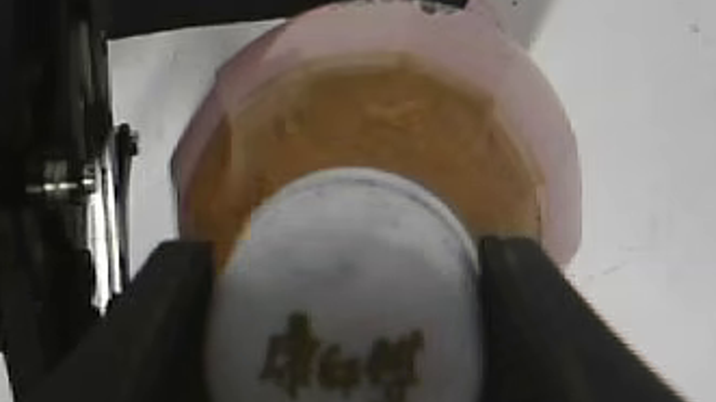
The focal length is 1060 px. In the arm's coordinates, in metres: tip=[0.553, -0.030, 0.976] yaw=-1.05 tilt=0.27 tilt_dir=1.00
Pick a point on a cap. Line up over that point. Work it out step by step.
Cap: pixel (345, 359)
Where the gripper would land: (349, 319)
Offset right in the image ~ 0.001 m
Offset up in the image ~ 0.004 m
Image right, in the arm's axes = (cos(yaw), sin(yaw)) = (cos(-1.05), sin(-1.05)) = (0.498, -0.867)
Image up, in the arm's axes = (-sin(yaw), cos(yaw)) = (0.867, 0.498)
Move = offset right * image right + offset up * image up = 0.001 * (0.498, -0.867) + 0.004 * (0.867, 0.498) = (0.004, 0.001) m
Target = tip + move = (0.553, -0.030) + (0.004, 0.001) = (0.557, -0.029) m
Length of the move = sqrt(0.004**2 + 0.001**2) = 0.004 m
Lined up before moving (within 0.02 m)? 0.004 < 0.02, so yes
